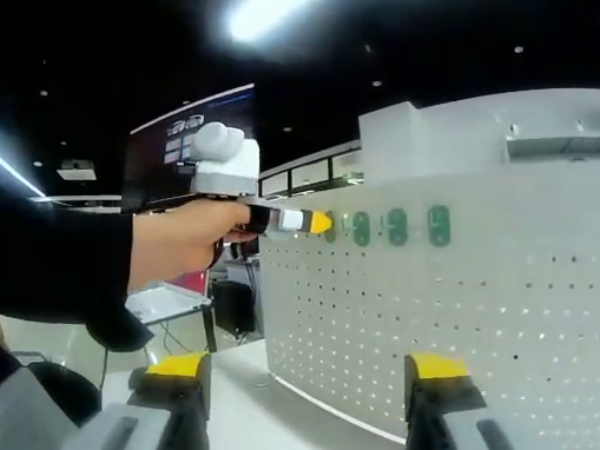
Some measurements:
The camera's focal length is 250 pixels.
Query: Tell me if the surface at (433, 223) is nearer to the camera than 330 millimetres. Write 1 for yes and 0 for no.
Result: 1
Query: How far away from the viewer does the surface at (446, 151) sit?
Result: ~231.8 centimetres
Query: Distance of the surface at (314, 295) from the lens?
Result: ~37.5 centimetres
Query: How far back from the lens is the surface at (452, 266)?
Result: ~22.3 centimetres
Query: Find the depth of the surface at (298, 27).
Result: ~173.2 centimetres
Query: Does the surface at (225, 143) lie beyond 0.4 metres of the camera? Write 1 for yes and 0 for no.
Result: 0
